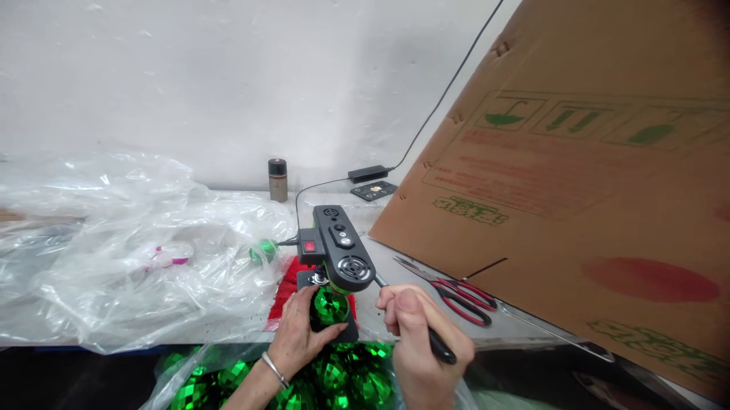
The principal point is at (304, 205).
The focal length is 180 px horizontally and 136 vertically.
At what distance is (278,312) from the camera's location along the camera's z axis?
344mm

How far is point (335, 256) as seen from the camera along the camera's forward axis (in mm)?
206

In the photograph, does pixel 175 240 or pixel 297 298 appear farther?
pixel 175 240

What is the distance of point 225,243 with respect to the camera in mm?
491

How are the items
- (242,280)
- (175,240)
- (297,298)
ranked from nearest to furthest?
(297,298) < (242,280) < (175,240)

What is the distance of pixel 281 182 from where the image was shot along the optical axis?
2.042 ft

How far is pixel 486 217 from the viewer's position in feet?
1.066

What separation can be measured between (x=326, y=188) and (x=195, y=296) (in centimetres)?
44.9

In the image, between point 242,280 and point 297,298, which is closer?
point 297,298

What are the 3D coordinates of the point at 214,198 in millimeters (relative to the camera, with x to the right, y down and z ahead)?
(-305, -30, 606)

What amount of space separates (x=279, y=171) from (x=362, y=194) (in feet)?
0.915

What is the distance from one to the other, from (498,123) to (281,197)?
1.828 ft

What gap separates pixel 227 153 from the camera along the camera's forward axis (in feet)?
2.161

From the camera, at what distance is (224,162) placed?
685mm

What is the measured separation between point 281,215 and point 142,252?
30.2cm

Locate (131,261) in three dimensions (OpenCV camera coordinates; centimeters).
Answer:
(-33.0, 14.4, 34.0)

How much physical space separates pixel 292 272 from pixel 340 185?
36.4 centimetres

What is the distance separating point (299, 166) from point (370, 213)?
36.3 cm

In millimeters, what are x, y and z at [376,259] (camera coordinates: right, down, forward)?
(190, 190, 468)

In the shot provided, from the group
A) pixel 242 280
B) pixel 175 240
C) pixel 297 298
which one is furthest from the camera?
pixel 175 240

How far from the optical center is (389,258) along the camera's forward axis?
0.473 meters

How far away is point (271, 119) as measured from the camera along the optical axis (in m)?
0.590
